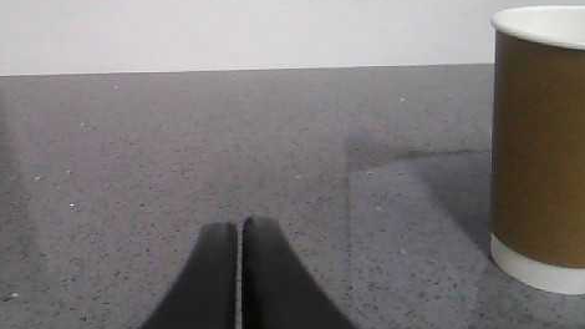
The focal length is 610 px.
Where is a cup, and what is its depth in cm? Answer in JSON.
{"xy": [570, 62], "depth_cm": 26.7}
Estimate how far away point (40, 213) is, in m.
0.39
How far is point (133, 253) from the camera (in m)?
0.34
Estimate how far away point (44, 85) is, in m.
0.64
